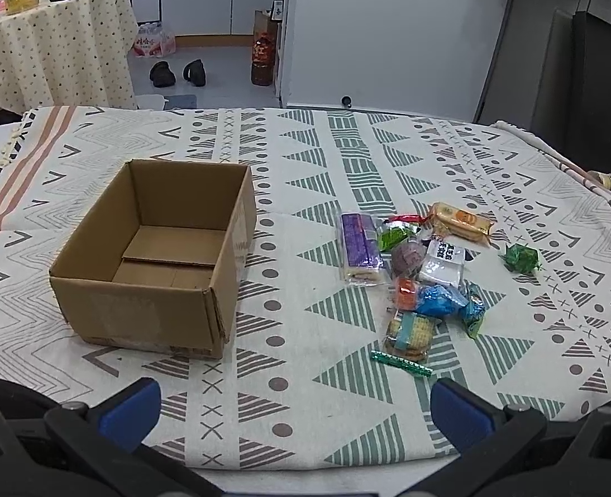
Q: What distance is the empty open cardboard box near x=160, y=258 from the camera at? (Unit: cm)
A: approx. 46.1 centimetres
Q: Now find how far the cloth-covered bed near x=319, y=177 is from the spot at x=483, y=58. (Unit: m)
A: approx. 1.507 metres
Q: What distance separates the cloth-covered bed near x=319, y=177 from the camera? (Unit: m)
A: approx. 0.649 metres
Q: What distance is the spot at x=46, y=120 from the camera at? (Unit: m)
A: approx. 0.713 metres
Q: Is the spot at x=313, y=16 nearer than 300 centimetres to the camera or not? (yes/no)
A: yes
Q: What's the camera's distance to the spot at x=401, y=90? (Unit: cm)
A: approx. 177.7 centimetres
